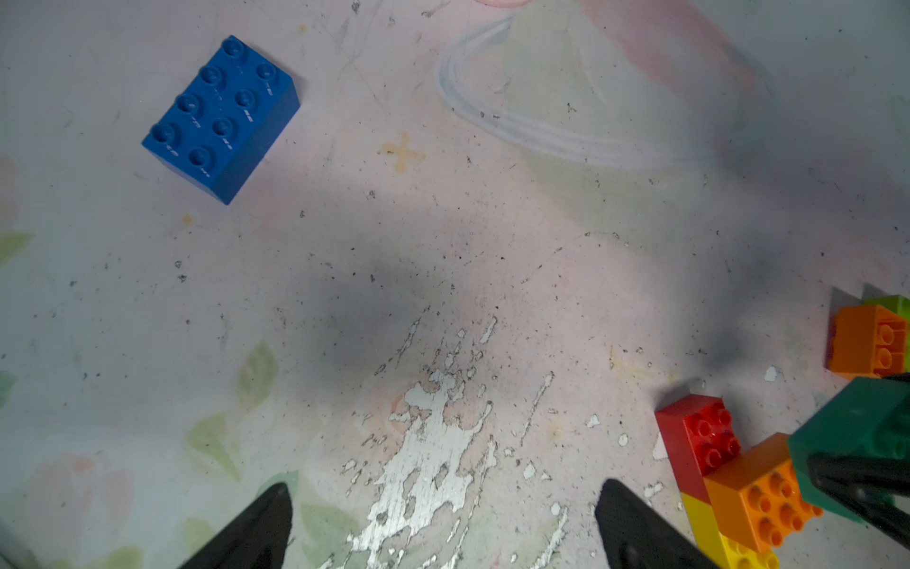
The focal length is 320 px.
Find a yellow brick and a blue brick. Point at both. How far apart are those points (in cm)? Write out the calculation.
Yellow brick: pixel (709, 542), depth ≈ 18.2 cm
Blue brick: pixel (219, 127), depth ≈ 14.6 cm
Difference in the image plane ≈ 32.6 cm
Depth difference = 18.2 - 14.6 = 3.6 cm
Total distance = sqrt(difference in the image plane^2 + depth difference^2) = sqrt(32.6^2 + 3.6^2) = 32.8 cm
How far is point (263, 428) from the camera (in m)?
0.15
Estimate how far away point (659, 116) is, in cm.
22.6
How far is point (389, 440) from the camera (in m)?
0.17
